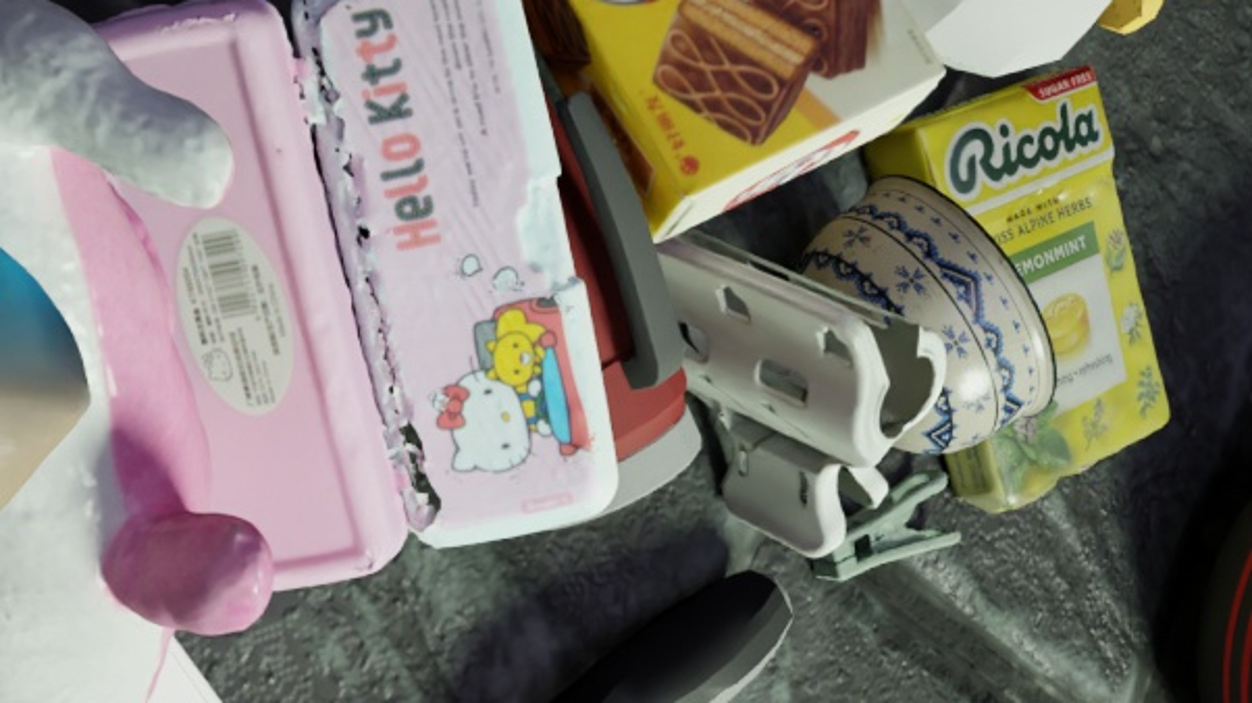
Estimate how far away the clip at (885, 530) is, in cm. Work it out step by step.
Endpoints: (818, 577), (956, 531)
Real size ~ 6.3 cm
Size in pixels = sqrt((956 - 818)**2 + (577 - 531)**2) = 145 px
Focal length ~ 1910 px
Depth = focal length * real size / size in pixels = 1910 * 6.3 / 145 = 83.0 cm
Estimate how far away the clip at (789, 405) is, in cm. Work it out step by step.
Endpoints: (657, 245), (955, 539)
Real size ~ 16.3 cm
Size in pixels = sqrt((955 - 657)**2 + (539 - 245)**2) = 419 px
Depth = focal length * real size / size in pixels = 1910 * 16.3 / 419 = 74.3 cm
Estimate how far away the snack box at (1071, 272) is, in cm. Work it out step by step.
Endpoints: (976, 97), (1077, 474)
Real size ~ 17.7 cm
Size in pixels = sqrt((1077 - 976)**2 + (474 - 97)**2) = 390 px
Depth = focal length * real size / size in pixels = 1910 * 17.7 / 390 = 86.7 cm
